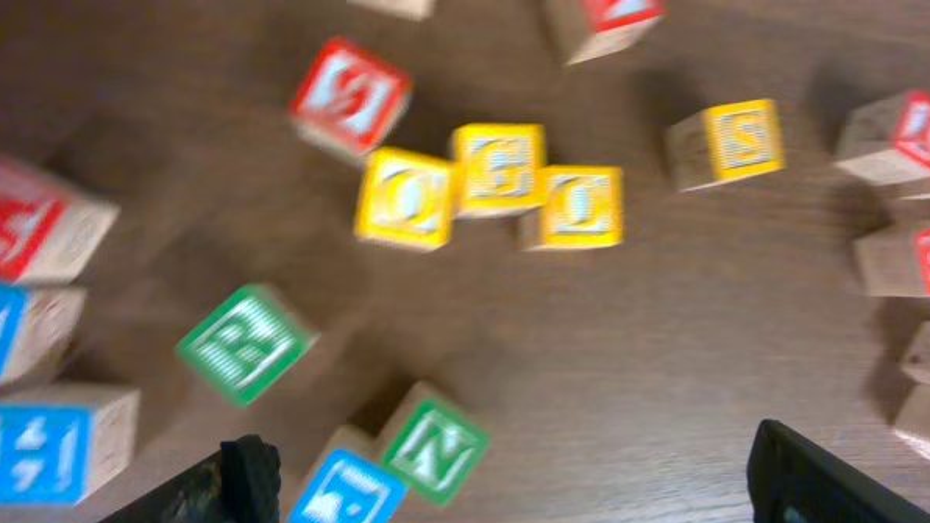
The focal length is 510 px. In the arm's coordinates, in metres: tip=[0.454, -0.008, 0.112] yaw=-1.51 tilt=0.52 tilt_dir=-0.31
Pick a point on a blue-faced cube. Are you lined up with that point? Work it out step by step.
Blue-faced cube: at (67, 420)
Where the gripper would land: (435, 368)
Gap right in the picture: about -0.119 m
Gap up in the picture: about -0.010 m
Picture right, in the arm's axes = (cos(yaw), sin(yaw)) = (cos(-1.51), sin(-1.51)) = (0.061, -0.998)
Picture up, in the arm's axes = (-sin(yaw), cos(yaw)) = (0.998, 0.061)
Move = gap right * picture right + gap up * picture up = -0.119 * (0.061, -0.998) + (-0.010) * (0.998, 0.061) = (-0.017, 0.118) m
New position = tip + move = (0.454, -0.008) + (-0.017, 0.118) = (0.437, 0.110) m
Length of the move = sqrt((-0.017)^2 + 0.118^2) = 0.119 m
Lined up (within 0.02 m)? 0.119 >= 0.02, so no
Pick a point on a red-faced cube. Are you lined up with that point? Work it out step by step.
Red-faced cube: at (351, 99)
Where the gripper would land: (435, 368)
Gap right in the picture: about -0.033 m
Gap up in the picture: about 0.099 m
Picture right, in the arm's axes = (cos(yaw), sin(yaw)) = (cos(-1.51), sin(-1.51)) = (0.061, -0.998)
Picture up, in the arm's axes = (-sin(yaw), cos(yaw)) = (0.998, 0.061)
Move = gap right * picture right + gap up * picture up = -0.033 * (0.061, -0.998) + 0.099 * (0.998, 0.061) = (0.097, 0.039) m
New position = tip + move = (0.454, -0.008) + (0.097, 0.039) = (0.551, 0.031) m
Length of the move = sqrt(0.097^2 + 0.039^2) = 0.105 m
Lined up (within 0.02 m)? 0.105 >= 0.02, so no
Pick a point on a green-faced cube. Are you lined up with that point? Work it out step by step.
Green-faced cube: at (252, 341)
Where the gripper would land: (435, 368)
Gap right in the picture: about -0.064 m
Gap up in the picture: about 0.015 m
Picture right, in the arm's axes = (cos(yaw), sin(yaw)) = (cos(-1.51), sin(-1.51)) = (0.061, -0.998)
Picture up, in the arm's axes = (-sin(yaw), cos(yaw)) = (0.998, 0.061)
Move = gap right * picture right + gap up * picture up = -0.064 * (0.061, -0.998) + 0.015 * (0.998, 0.061) = (0.011, 0.065) m
New position = tip + move = (0.454, -0.008) + (0.011, 0.065) = (0.465, 0.057) m
Length of the move = sqrt(0.011^2 + 0.065^2) = 0.066 m
Lined up (within 0.02 m)? 0.066 >= 0.02, so no
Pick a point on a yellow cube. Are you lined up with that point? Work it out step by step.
Yellow cube: at (404, 208)
Where the gripper would land: (435, 368)
Gap right in the picture: about -0.014 m
Gap up in the picture: about 0.062 m
Picture right, in the arm's axes = (cos(yaw), sin(yaw)) = (cos(-1.51), sin(-1.51)) = (0.061, -0.998)
Picture up, in the arm's axes = (-sin(yaw), cos(yaw)) = (0.998, 0.061)
Move = gap right * picture right + gap up * picture up = -0.014 * (0.061, -0.998) + 0.062 * (0.998, 0.061) = (0.061, 0.018) m
New position = tip + move = (0.454, -0.008) + (0.061, 0.018) = (0.515, 0.010) m
Length of the move = sqrt(0.061^2 + 0.018^2) = 0.064 m
Lined up (within 0.02 m)? 0.064 >= 0.02, so no
